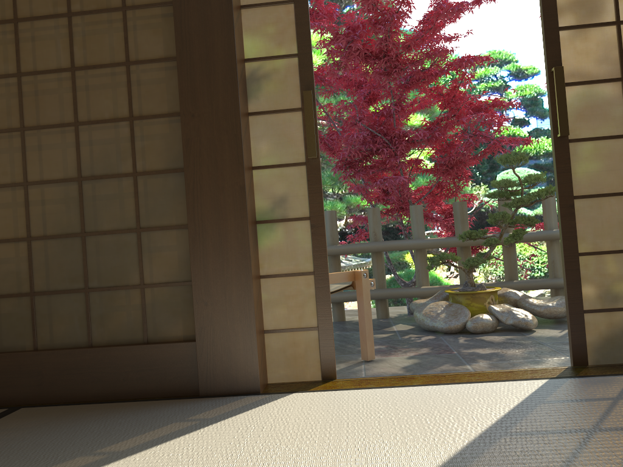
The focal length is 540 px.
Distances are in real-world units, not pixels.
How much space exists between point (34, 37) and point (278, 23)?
3.64 feet

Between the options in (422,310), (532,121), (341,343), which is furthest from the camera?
(532,121)

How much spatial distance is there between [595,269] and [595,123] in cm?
64

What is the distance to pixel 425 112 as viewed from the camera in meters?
8.60

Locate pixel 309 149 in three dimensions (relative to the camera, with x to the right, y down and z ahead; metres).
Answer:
(-0.01, -0.37, 2.40)

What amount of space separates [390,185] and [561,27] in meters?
2.66

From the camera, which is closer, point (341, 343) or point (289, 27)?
point (289, 27)

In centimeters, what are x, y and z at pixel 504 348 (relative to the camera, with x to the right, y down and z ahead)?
(117, 70, 327)

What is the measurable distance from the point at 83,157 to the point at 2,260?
0.59m

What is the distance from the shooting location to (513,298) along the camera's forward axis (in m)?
4.35

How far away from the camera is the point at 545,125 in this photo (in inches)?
326

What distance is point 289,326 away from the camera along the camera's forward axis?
2450 mm

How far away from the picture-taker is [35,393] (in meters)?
2.37

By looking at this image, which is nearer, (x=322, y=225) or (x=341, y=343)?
(x=322, y=225)

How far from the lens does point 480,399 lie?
193cm

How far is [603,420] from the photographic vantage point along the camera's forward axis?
1.63 metres

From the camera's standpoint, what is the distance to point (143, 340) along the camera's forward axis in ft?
7.83

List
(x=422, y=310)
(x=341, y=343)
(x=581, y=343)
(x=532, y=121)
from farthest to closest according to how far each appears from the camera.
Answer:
1. (x=532, y=121)
2. (x=422, y=310)
3. (x=341, y=343)
4. (x=581, y=343)

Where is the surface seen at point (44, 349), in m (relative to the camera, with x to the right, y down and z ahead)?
(-1.19, 0.52, 2.41)

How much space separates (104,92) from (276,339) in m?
1.36

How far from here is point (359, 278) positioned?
3199 millimetres

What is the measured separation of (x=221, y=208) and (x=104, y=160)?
1.99 ft

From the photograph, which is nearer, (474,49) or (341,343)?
(341,343)
